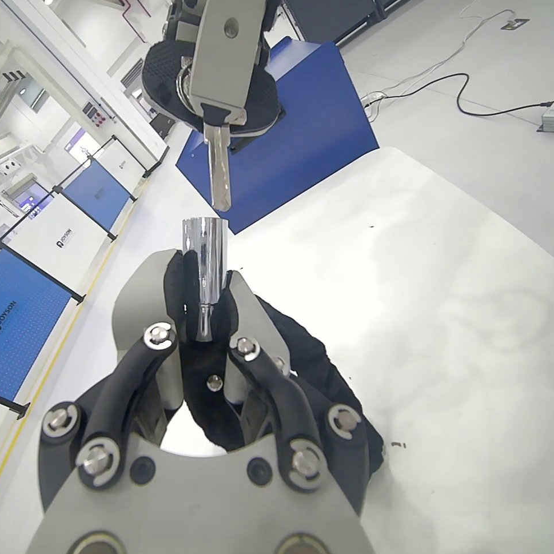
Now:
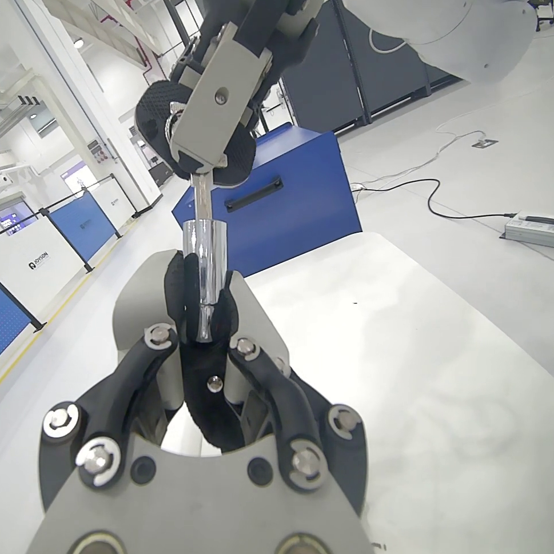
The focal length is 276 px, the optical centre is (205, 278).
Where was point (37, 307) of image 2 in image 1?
[74, 282]
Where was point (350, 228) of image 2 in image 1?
[366, 146]
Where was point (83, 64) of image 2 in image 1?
[58, 21]
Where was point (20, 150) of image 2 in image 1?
[19, 131]
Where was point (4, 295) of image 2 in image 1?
[42, 276]
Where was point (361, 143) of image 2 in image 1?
[377, 44]
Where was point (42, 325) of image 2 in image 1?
[82, 297]
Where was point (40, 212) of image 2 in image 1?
[54, 191]
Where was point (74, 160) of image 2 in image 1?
[73, 129]
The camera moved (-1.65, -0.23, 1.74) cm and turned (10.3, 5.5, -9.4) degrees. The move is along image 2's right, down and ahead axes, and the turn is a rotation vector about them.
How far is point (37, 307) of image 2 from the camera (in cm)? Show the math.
Match in image 1: (74, 282)
Lens distortion: small
Without the rotation = (74, 282) rotated by (-10.3, -5.5, 9.4) degrees = (35, 308)
Shift in x = 35 - 37 = -2 px, too small to triangulate
Estimated depth ≈ 334.5 cm
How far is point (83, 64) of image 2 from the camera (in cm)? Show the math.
Match in image 1: (58, 21)
Lens distortion: too large to triangulate
Estimated depth ≈ 465.7 cm
